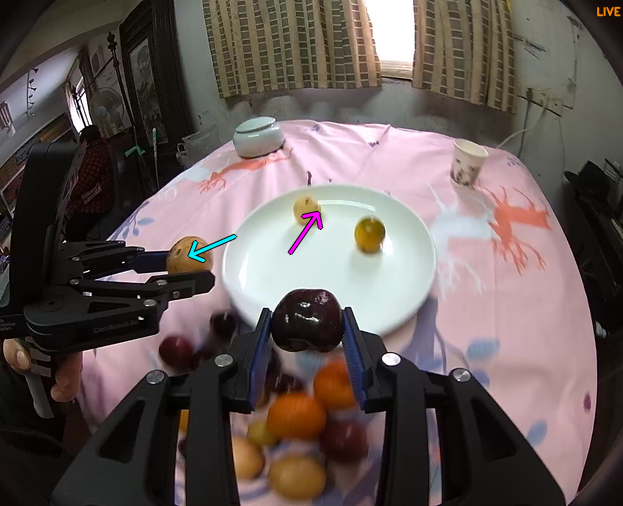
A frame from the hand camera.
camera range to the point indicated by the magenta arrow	13.1 inches
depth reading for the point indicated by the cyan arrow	6.5 inches
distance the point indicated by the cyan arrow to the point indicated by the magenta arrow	8.0 inches
